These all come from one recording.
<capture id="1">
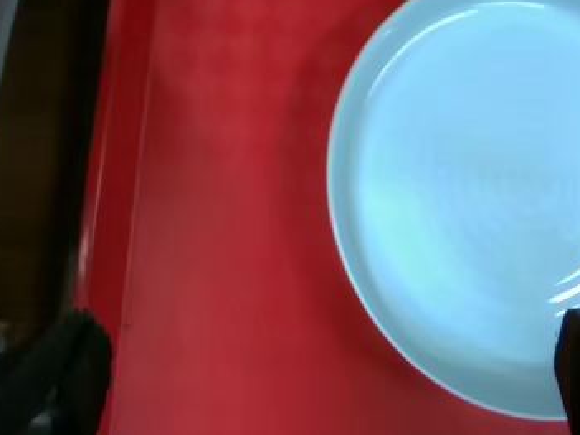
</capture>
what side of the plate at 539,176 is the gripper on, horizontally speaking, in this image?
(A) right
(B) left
(B)
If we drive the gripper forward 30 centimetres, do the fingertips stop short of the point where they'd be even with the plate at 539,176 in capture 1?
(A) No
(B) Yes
(A)
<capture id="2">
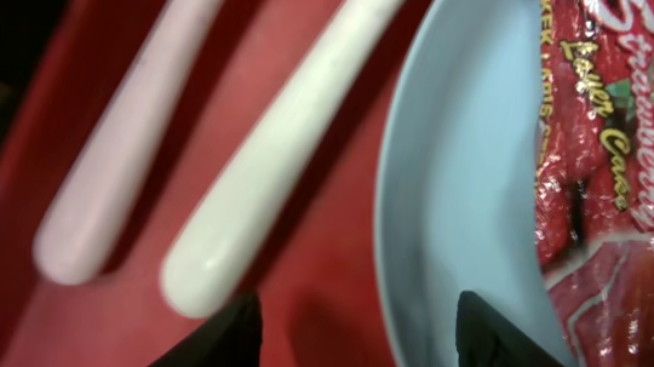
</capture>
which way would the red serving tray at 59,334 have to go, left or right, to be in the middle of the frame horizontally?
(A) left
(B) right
(B)
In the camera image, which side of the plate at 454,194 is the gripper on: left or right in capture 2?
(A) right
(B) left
(B)
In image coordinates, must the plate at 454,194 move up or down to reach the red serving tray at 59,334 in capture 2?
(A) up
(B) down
(B)
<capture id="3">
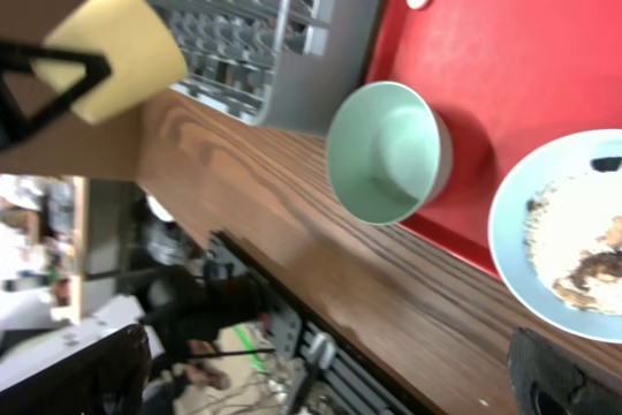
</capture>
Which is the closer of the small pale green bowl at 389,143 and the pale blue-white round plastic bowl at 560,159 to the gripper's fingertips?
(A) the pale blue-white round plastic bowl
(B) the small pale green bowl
(A)
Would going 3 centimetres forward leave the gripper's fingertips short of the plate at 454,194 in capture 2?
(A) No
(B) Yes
(A)
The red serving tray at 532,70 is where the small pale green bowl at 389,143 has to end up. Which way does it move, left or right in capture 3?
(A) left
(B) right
(B)
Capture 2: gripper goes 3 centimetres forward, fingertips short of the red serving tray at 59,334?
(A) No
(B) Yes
(A)
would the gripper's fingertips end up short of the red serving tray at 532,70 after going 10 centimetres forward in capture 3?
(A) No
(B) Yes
(B)
